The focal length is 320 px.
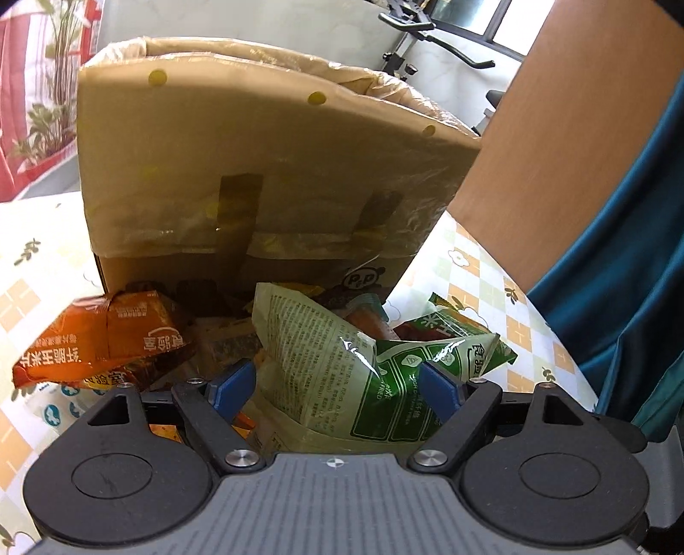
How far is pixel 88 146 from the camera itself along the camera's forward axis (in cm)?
9.9

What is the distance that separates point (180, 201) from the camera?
0.14m

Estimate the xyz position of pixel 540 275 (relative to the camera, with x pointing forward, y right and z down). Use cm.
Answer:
(43.7, 31.8, -1.8)

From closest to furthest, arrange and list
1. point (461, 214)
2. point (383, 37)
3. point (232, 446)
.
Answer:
point (232, 446)
point (461, 214)
point (383, 37)

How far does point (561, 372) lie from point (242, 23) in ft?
5.39

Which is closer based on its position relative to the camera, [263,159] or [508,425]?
[508,425]

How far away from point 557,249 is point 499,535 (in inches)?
19.33

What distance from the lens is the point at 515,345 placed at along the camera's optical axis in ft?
1.16

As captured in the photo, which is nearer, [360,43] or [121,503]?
[121,503]

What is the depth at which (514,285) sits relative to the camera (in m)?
0.45

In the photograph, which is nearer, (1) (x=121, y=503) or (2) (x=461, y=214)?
(1) (x=121, y=503)

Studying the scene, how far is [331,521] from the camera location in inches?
1.64

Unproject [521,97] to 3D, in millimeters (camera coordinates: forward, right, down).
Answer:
(392, 297, -313)

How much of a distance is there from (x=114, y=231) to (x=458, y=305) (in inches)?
14.13

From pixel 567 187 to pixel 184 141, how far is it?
485 mm

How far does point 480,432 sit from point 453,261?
1.293ft

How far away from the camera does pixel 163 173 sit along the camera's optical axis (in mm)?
128

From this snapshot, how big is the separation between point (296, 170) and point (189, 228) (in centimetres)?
6.7

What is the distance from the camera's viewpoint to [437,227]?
0.49 m

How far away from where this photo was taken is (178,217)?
0.15 m

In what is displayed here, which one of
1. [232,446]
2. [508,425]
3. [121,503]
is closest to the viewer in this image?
[121,503]

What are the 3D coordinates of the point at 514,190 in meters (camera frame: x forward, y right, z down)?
(0.444, 0.281, -0.156)

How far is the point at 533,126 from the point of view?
389mm
